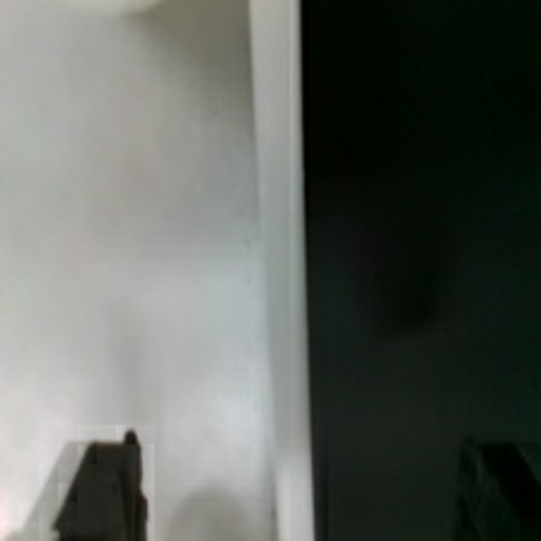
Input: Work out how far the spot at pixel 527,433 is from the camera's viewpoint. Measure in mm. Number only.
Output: 116
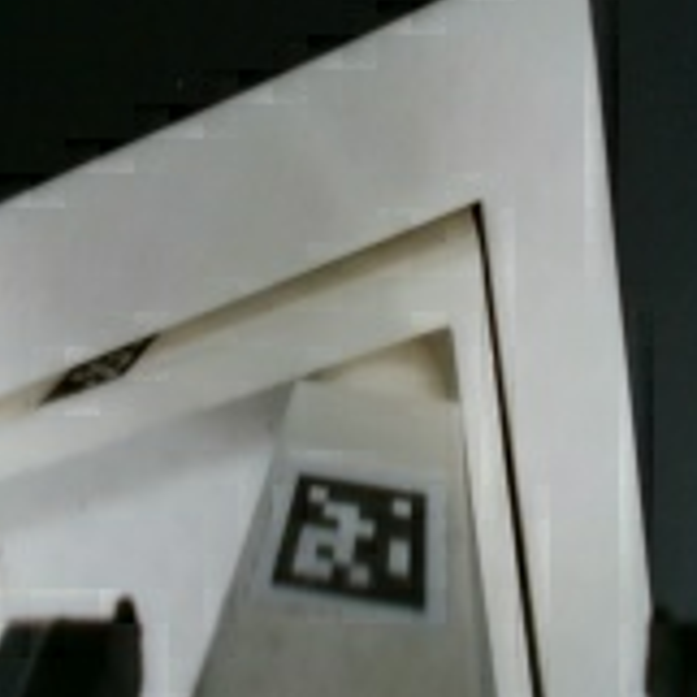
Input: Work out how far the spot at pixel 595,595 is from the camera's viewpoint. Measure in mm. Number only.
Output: 127
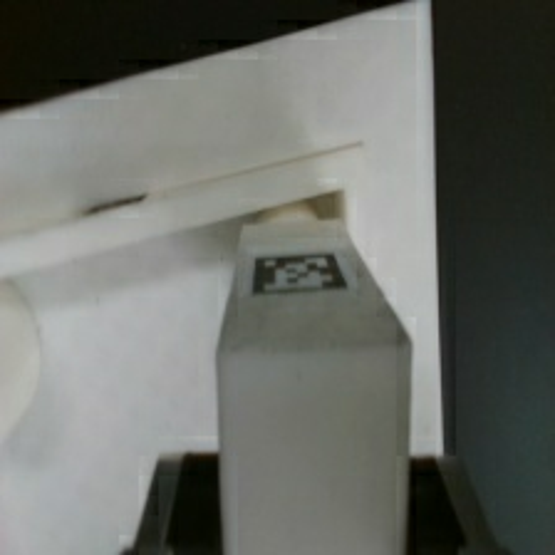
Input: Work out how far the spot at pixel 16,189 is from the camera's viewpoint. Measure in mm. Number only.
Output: 122
